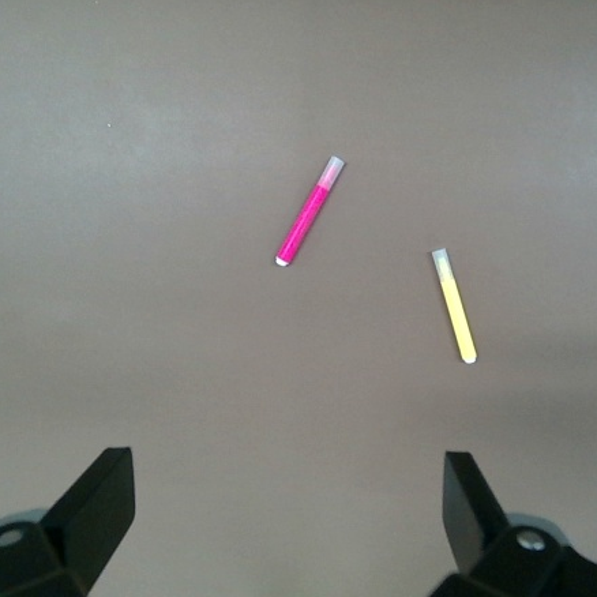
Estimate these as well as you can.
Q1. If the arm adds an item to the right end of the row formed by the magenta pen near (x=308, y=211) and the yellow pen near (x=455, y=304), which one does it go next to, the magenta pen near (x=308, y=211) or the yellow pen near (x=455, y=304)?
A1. the yellow pen

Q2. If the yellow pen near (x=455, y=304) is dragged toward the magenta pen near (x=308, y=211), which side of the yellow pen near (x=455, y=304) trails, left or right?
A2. right

